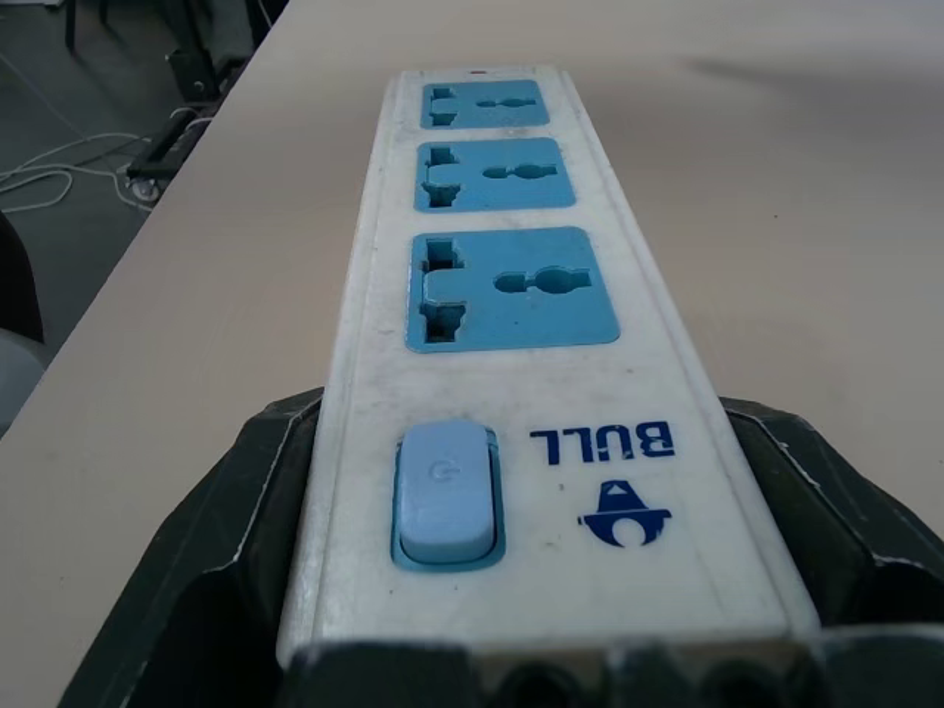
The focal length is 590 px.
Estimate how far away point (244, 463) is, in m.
0.070
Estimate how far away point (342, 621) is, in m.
0.058
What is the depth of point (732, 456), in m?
0.069
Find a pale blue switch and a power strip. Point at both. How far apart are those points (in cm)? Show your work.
Pale blue switch: pixel (444, 480), depth ≈ 6.4 cm
Power strip: pixel (522, 404), depth ≈ 7.4 cm
Gap in the image plane ≈ 1.2 cm
Depth gap = 7.4 - 6.4 = 1.0 cm
Straight-line distance = sqrt(gap in the image plane^2 + depth gap^2) = sqrt(1.2^2 + 1.0^2) = 1.6 cm
